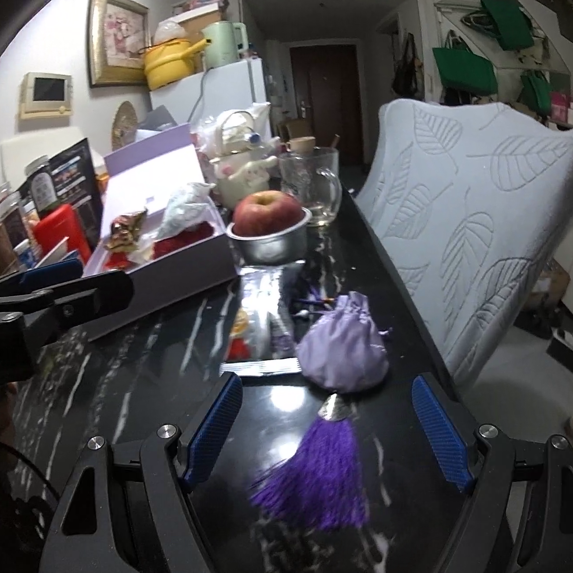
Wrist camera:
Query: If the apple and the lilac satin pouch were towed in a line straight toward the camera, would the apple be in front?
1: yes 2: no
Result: 2
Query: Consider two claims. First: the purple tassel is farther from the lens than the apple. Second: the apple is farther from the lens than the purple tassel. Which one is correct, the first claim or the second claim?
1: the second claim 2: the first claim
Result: 1
